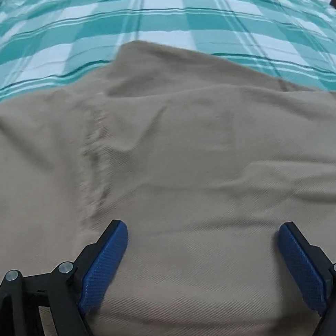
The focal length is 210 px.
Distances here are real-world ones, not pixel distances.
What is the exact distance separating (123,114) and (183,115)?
4.2 cm

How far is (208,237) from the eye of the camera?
0.106 metres

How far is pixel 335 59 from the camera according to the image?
264 millimetres

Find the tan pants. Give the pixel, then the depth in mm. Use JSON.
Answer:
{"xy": [190, 159], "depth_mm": 131}

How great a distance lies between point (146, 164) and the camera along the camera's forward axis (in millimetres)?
130

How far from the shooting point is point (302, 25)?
0.323 m

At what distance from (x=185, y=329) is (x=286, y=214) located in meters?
0.085

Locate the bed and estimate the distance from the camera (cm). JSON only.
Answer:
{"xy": [169, 12], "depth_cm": 28.8}

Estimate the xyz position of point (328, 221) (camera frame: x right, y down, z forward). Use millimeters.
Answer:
(99, 35, 102)

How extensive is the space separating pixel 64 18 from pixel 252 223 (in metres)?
0.440

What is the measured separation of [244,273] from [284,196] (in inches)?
2.11

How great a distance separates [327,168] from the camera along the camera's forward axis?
0.391 ft

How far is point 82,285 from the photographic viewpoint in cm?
6.7

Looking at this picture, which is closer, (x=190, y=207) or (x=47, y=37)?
(x=190, y=207)

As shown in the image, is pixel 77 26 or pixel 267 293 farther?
pixel 77 26

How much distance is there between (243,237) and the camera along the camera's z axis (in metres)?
0.104

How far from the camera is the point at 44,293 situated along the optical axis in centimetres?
5.9

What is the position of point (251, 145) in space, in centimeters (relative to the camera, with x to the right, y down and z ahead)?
(5.5, -1.5, 13.2)

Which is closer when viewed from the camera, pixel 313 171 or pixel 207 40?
pixel 313 171
